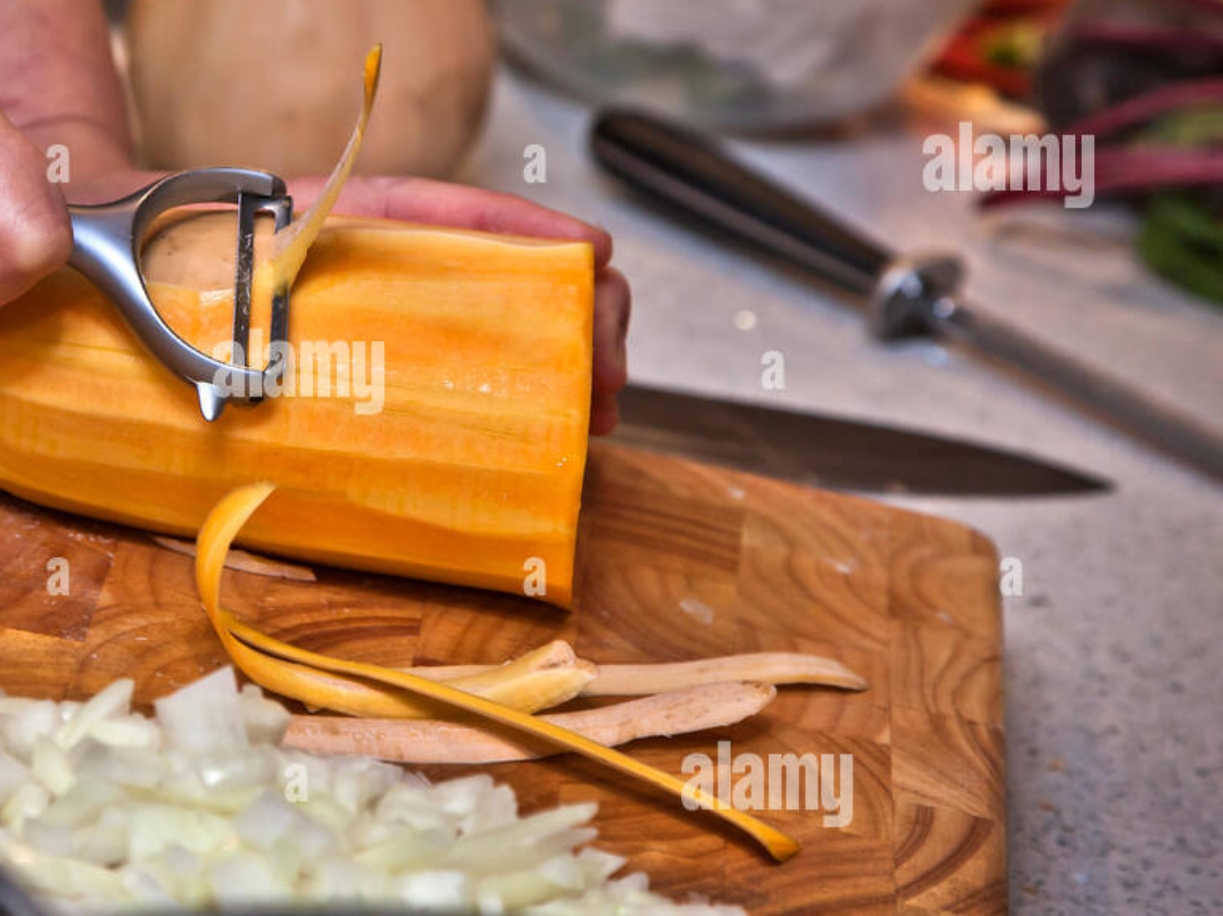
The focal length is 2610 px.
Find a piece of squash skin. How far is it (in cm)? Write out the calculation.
Pixel: (372, 677)
Opposite edges: (194, 570), (793, 854)
Size in the image = sqrt((793 - 194)**2 + (854 - 570)**2) = 663 px
Actual size ~ 12.9 cm
Distance from the camera = focal length * actual size / size in the image = 2610 * 12.9 / 663 = 50.8 cm
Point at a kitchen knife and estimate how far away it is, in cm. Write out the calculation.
Pixel: (834, 450)
Opposite edges: (623, 416), (1106, 488)
Size in the image = sqrt((1106 - 623)**2 + (488 - 416)**2) = 488 px
Actual size ~ 11.9 cm
Distance from the camera = focal length * actual size / size in the image = 2610 * 11.9 / 488 = 63.6 cm
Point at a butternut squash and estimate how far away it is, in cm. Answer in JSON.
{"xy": [353, 415], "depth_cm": 52.4}
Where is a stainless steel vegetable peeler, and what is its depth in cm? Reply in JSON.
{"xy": [113, 264], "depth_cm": 51.7}
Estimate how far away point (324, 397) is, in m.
0.525
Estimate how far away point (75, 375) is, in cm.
53.3
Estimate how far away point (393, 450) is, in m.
0.523
